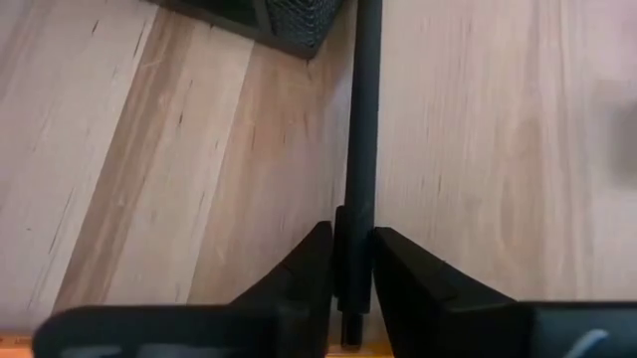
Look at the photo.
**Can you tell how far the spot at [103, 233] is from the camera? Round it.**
~0.09 m.

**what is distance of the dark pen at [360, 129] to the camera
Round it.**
~0.09 m.

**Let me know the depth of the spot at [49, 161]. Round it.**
~0.10 m.

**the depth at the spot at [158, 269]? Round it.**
~0.09 m.

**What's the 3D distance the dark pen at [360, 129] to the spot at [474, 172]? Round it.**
~0.04 m.

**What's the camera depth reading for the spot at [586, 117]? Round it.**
~0.10 m.

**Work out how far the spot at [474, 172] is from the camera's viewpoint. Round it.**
~0.10 m.

